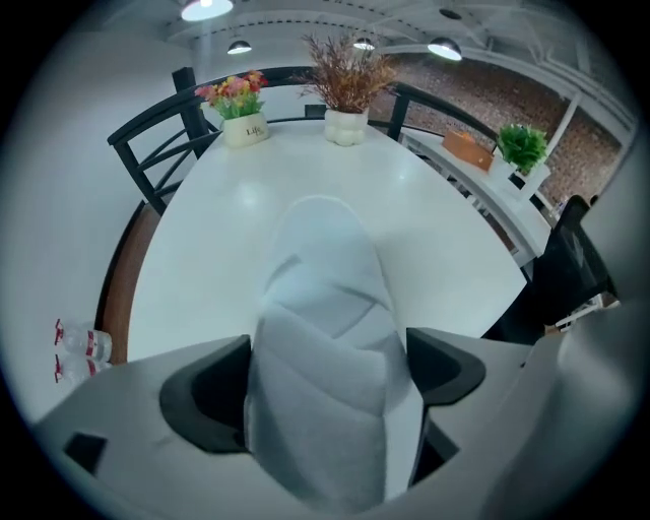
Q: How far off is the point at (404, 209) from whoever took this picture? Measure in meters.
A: Around 0.224 m.
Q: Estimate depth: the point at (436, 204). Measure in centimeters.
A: Its depth is about 24.3 cm.
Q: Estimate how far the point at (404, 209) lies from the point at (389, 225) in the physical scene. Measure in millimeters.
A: Roughly 55 mm.
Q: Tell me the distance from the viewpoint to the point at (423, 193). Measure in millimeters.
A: Its depth is about 256 mm.
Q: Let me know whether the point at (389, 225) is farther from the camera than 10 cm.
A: yes
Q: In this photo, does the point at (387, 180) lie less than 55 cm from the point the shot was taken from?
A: yes
